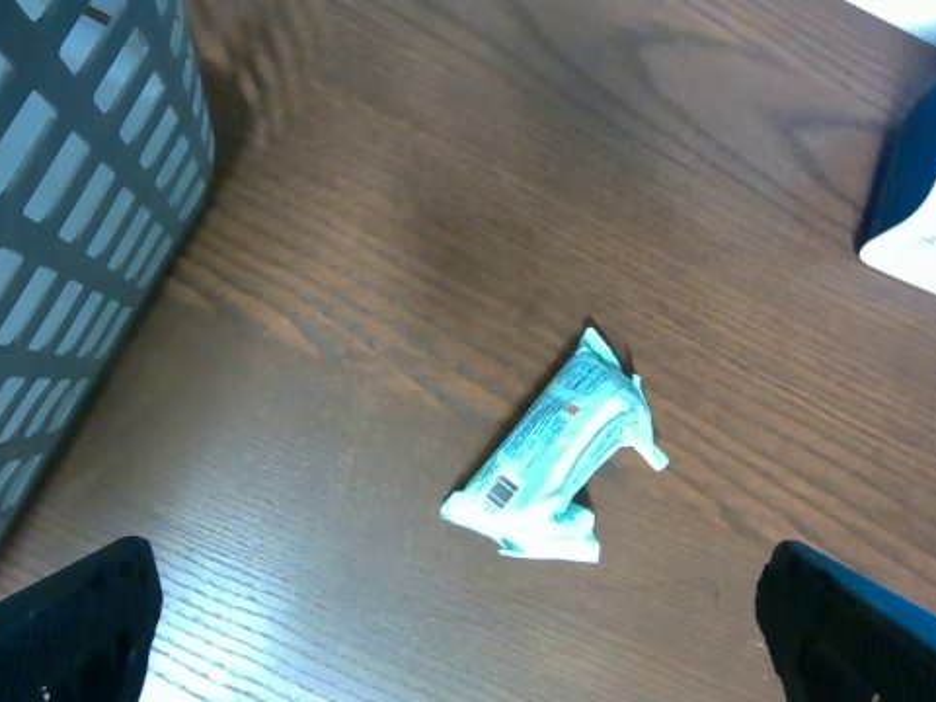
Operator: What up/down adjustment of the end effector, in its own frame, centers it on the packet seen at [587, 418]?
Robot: 9.6 cm down
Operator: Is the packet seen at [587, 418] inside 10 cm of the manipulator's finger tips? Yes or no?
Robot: no
